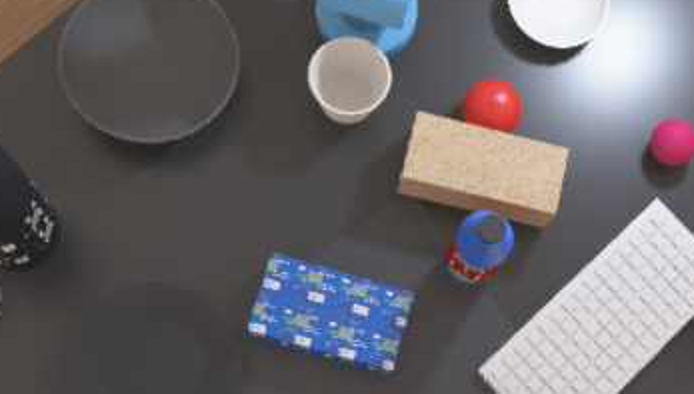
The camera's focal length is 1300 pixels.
what depth is the ball at (675, 143) at
approximately 1.49 m
what depth is the point at (689, 245) at
approximately 1.51 m
what depth is the point at (13, 185) at
approximately 1.27 m
what depth is the point at (371, 361) at
approximately 1.44 m
